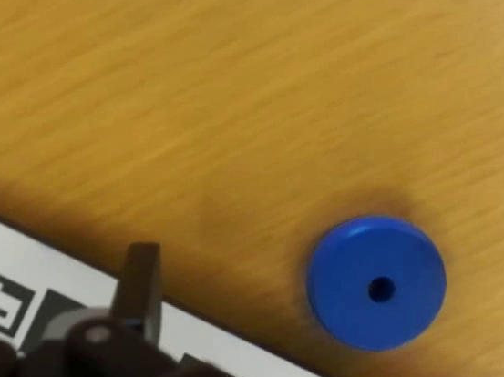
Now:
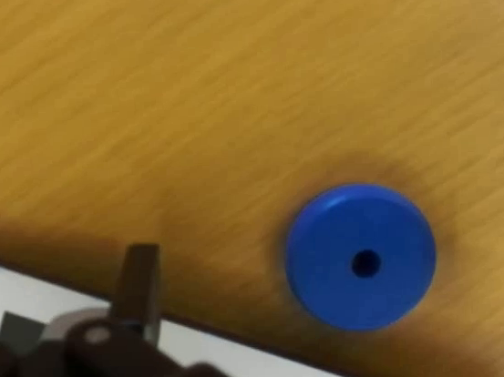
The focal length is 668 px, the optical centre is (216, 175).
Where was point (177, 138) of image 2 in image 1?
[225, 152]
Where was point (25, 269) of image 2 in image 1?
[70, 252]
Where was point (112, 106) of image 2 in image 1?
[171, 115]
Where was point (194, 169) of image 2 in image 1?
[236, 182]
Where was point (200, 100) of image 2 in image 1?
[251, 121]
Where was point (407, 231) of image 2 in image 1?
[422, 265]
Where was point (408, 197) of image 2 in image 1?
[426, 233]
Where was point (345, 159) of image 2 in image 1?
[374, 192]
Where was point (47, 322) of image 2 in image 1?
[84, 304]
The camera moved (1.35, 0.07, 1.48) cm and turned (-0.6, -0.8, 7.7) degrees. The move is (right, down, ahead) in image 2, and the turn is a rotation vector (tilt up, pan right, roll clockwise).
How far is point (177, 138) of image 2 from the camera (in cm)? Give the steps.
In image 1: (225, 152)
Lens distortion: small
Without the rotation = (225, 152) rotated by (0.6, 0.8, -7.7) degrees = (231, 143)
Shift in x = 231 - 177 = 54 px
Pixels from centre = 231 - 216 = 15 px
Depth = (focal length * move right - pixels from centre * move ahead) / shift = (668 * 1.35 - 15 * 1.48) / 54 = (901.8 - 22.2) / 54 = 879.6 / 54 = 16.3 cm
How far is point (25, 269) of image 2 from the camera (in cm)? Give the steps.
In image 1: (70, 252)
Lens distortion: small
Without the rotation = (70, 252) rotated by (0.6, 0.8, -7.7) degrees = (91, 263)
Shift in x = 91 - 25 = 66 px
Pixels from centre = 91 - 216 = -125 px
Depth = (focal length * move right - pixels from centre * move ahead) / shift = (668 * 1.35 - (-125) * 1.48) / 66 = (901.8 - (-185)) / 66 = 1086.8 / 66 = 16.5 cm
